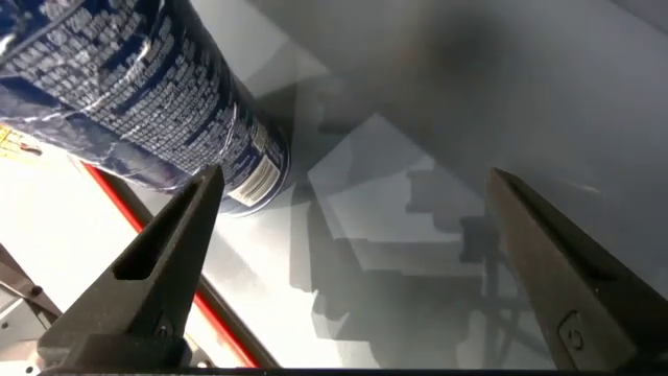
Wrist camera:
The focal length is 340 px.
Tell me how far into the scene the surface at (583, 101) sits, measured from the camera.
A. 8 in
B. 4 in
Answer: A
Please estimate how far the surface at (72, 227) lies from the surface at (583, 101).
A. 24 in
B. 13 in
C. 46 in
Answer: B
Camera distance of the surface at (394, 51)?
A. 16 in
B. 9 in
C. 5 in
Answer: B
